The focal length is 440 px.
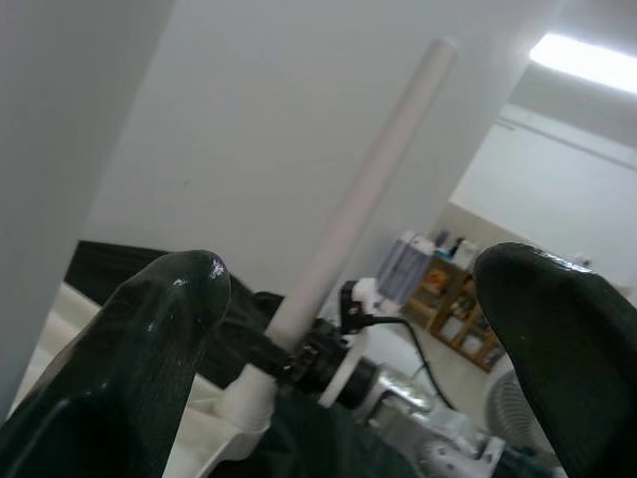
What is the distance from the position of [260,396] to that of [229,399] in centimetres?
3.0

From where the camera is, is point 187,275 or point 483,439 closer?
point 187,275

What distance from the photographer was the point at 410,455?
37.1cm

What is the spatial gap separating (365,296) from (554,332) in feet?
0.960

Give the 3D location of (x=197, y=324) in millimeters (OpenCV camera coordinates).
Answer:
(-23, 16, 82)

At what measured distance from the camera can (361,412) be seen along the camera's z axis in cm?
38.3

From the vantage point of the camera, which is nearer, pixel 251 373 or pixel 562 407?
pixel 562 407

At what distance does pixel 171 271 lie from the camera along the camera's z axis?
80mm

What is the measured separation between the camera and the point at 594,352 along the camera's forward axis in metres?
0.068

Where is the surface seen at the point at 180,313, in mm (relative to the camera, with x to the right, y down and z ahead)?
(-23, 13, 74)

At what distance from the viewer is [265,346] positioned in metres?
0.367

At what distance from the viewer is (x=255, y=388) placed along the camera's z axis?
0.389 metres

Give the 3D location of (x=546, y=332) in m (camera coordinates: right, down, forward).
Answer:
(0.041, 0.017, 0.078)

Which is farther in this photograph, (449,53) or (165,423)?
(449,53)

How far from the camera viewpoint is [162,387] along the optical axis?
70 mm

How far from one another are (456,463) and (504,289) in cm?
32.3

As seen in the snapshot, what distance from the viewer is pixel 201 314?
0.084 meters

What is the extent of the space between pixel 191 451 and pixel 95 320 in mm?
371

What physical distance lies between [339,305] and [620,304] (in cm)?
30.7

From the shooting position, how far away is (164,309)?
0.226 ft
